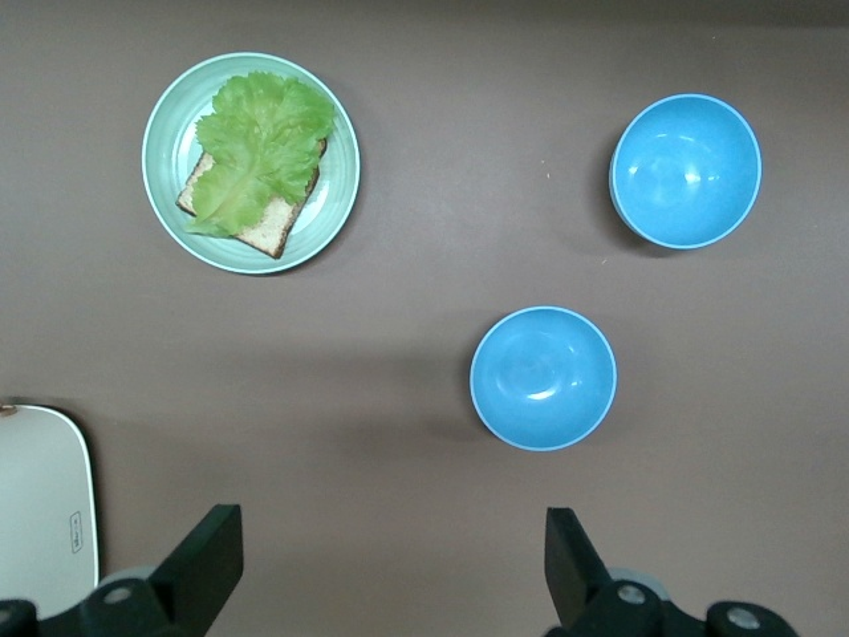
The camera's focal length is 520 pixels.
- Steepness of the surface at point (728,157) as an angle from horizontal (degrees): 52
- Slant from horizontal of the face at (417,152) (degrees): 0
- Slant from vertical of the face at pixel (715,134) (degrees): 38
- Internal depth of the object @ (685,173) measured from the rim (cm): 4.3
